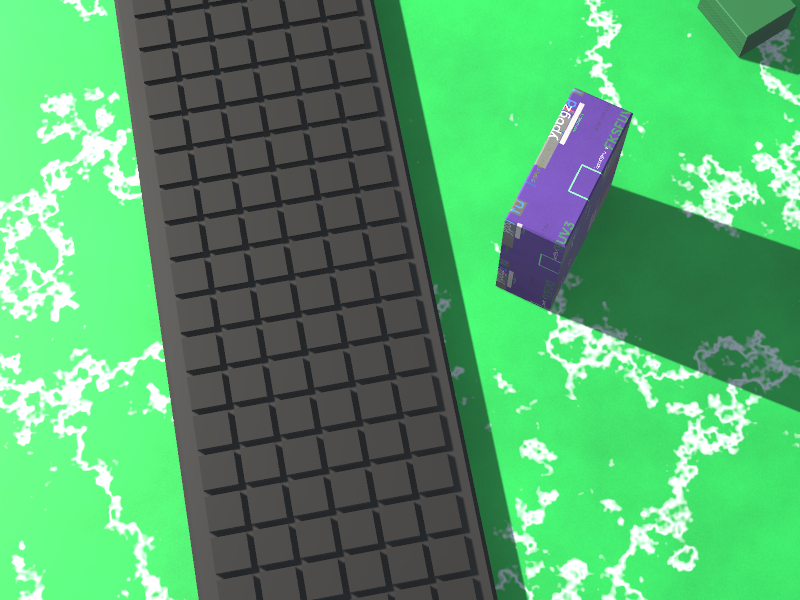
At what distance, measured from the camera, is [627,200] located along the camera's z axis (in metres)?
0.728

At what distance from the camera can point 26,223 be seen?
2.388 ft

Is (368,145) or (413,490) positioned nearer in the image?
(413,490)

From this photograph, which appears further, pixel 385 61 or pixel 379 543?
pixel 385 61

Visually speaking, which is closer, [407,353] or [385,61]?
[407,353]

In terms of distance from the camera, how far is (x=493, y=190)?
0.730m

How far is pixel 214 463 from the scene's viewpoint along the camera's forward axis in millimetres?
670

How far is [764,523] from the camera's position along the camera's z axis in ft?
2.214

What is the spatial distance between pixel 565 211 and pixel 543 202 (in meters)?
0.010

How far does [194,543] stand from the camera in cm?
66.1

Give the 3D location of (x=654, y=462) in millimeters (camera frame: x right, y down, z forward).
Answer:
(118, 75, 685)

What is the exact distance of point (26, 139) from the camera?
2.437 feet

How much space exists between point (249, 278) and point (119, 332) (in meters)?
0.068

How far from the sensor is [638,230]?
722mm

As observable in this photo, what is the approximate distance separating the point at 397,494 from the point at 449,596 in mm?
51

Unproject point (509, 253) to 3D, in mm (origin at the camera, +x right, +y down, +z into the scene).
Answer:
(49, -21, 666)

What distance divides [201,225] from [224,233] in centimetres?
1.3

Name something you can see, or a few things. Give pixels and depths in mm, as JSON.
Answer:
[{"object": "keyboard", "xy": [297, 307], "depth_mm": 697}]
